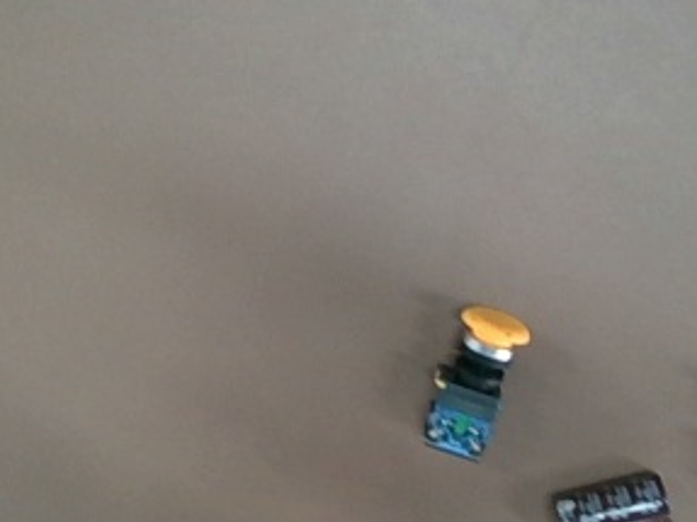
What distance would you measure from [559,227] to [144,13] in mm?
256

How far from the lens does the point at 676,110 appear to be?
50.3cm

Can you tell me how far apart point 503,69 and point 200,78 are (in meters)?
0.17

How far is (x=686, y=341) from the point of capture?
523 millimetres

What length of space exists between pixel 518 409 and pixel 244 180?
205mm

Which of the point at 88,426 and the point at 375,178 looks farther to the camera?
the point at 88,426

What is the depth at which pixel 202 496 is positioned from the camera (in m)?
0.57

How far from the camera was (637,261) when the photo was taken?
20.40 inches

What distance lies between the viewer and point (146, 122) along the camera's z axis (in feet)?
1.75

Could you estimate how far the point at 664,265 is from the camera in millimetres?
517

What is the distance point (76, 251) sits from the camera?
552 millimetres

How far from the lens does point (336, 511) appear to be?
1.846 feet

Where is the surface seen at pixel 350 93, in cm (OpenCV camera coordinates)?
(0.2, -9.1, 52.0)

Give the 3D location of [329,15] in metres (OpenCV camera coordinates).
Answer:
(-0.010, -0.131, 0.514)

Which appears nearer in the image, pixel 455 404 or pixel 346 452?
pixel 455 404

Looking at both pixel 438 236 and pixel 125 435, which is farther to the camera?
pixel 125 435

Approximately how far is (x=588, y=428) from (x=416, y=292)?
0.420 feet
